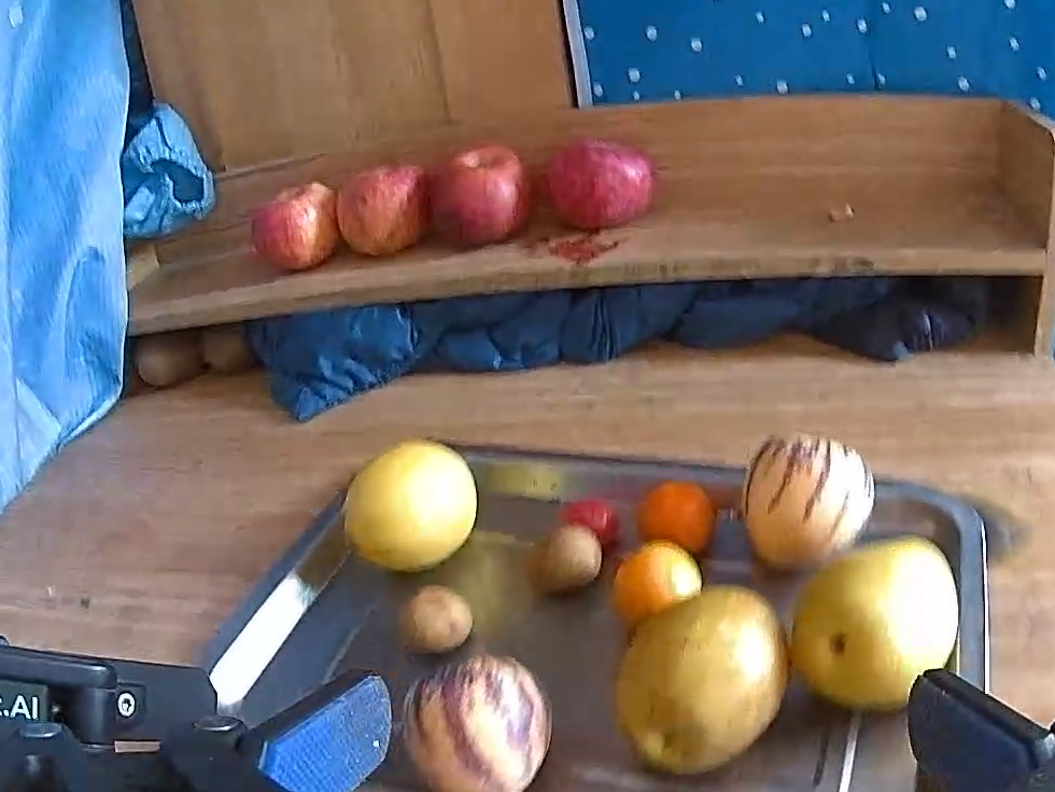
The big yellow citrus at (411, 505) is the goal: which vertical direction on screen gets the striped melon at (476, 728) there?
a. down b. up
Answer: b
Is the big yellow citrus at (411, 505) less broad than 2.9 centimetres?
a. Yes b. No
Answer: b
